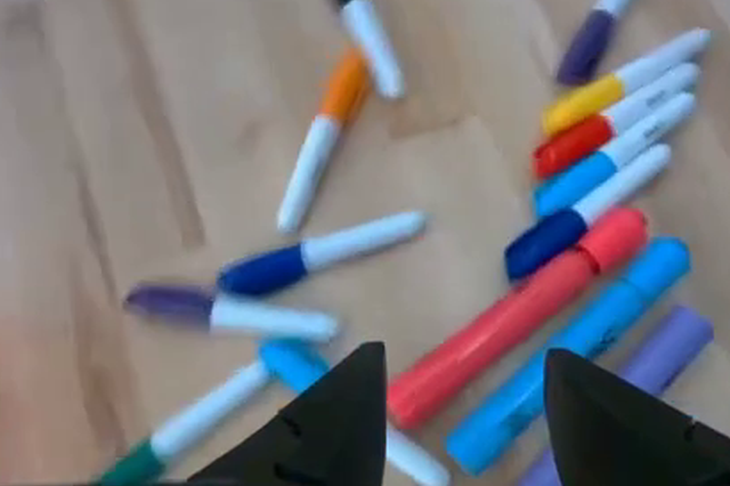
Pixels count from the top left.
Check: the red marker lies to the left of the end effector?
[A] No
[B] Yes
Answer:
[A]
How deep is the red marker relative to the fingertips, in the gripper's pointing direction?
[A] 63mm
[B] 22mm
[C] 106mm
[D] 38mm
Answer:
[C]
